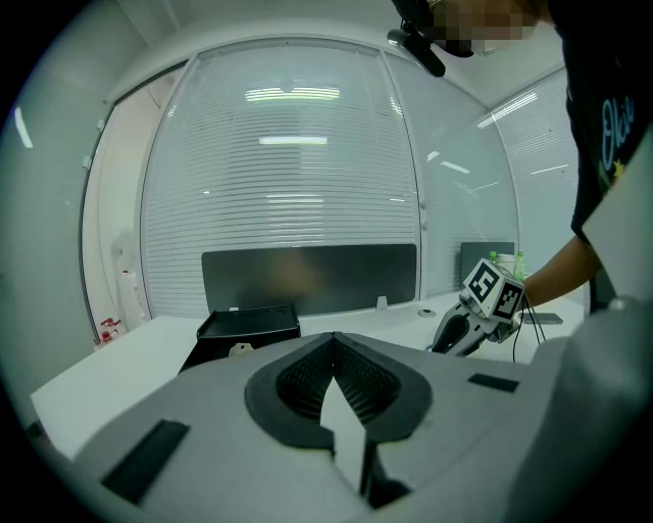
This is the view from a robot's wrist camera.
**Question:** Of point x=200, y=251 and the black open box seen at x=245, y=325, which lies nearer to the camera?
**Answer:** In this photo, of point x=200, y=251 and the black open box seen at x=245, y=325, the one closer to the camera is the black open box seen at x=245, y=325.

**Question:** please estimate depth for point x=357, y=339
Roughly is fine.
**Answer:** Point x=357, y=339 sits 96 mm from the camera.

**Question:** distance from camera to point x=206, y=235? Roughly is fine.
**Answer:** In this image, the depth of point x=206, y=235 is roughly 471 mm.

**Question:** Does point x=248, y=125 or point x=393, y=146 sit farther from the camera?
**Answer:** Between point x=248, y=125 and point x=393, y=146, the greater distance from the camera belongs to point x=393, y=146.

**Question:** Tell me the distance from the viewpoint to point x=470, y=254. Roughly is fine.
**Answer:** Point x=470, y=254 is at a depth of 634 mm.

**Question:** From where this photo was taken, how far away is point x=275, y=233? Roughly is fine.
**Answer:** Along the camera's viewing axis, point x=275, y=233 is 515 mm out.

